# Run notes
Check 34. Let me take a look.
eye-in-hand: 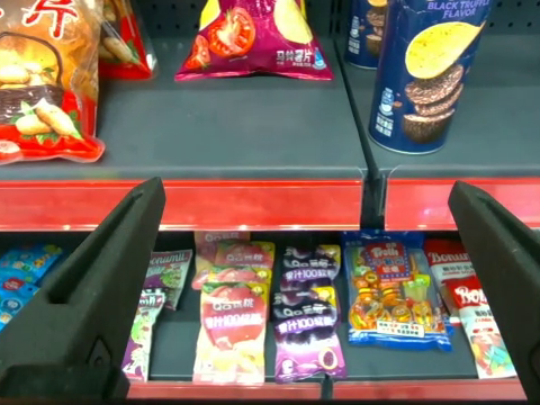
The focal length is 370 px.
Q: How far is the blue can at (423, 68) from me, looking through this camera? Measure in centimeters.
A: 24.6 centimetres
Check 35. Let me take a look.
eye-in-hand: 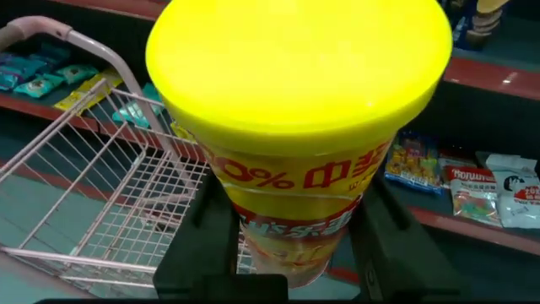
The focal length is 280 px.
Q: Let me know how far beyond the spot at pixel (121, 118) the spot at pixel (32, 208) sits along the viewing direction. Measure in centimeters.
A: 43.8 centimetres
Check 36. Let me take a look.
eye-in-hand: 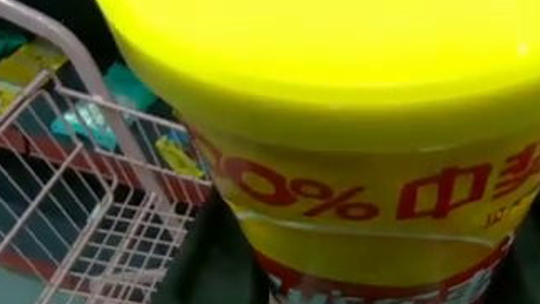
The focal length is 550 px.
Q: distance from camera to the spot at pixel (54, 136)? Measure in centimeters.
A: 102.4 centimetres
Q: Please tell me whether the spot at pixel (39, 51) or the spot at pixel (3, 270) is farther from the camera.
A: The spot at pixel (3, 270)
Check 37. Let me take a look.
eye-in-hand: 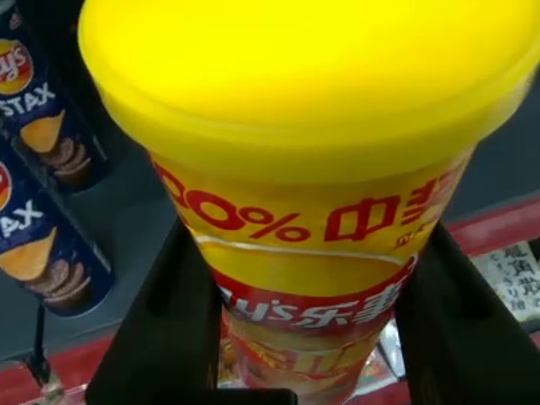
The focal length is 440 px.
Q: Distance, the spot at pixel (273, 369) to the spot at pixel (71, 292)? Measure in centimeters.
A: 30.8 centimetres
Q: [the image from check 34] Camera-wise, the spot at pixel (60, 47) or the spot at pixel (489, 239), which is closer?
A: The spot at pixel (489, 239)
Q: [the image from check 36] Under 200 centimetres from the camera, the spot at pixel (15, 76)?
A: Yes
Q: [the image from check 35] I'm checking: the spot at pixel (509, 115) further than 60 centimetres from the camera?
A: Yes
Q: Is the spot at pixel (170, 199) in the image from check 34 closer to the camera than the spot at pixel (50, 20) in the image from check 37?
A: Yes
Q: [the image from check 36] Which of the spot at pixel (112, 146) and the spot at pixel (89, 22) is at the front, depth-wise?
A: The spot at pixel (112, 146)
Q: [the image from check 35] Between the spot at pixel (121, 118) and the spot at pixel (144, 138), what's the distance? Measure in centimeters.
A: 11.2 centimetres
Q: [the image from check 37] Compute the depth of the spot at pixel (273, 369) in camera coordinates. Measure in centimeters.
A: 11.1 centimetres
